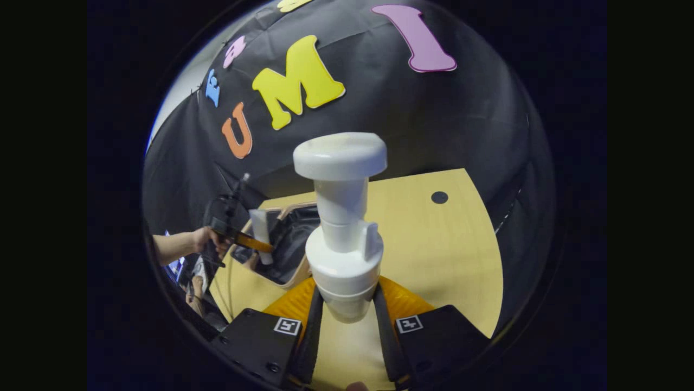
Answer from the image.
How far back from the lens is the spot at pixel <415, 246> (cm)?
44.0 centimeters.
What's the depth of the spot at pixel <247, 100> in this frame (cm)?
55.7 centimeters.
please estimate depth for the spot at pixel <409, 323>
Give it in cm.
6.4 centimeters.
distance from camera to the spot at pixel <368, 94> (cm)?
45.6 centimeters.
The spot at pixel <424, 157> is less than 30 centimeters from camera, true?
No.
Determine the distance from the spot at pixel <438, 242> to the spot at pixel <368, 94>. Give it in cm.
54.7 centimeters.
